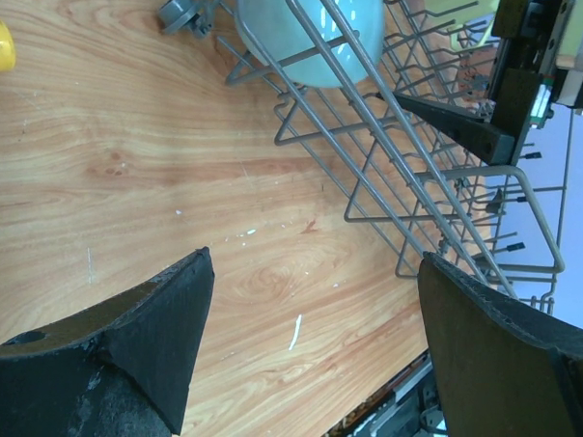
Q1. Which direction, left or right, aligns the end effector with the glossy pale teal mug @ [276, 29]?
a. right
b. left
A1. b

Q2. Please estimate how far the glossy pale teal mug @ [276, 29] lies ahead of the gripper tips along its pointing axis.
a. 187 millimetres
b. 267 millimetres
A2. a

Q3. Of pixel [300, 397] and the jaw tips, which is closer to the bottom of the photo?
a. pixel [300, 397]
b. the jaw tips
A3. a

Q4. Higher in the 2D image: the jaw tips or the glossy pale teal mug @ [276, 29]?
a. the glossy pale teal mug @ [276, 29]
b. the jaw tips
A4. a

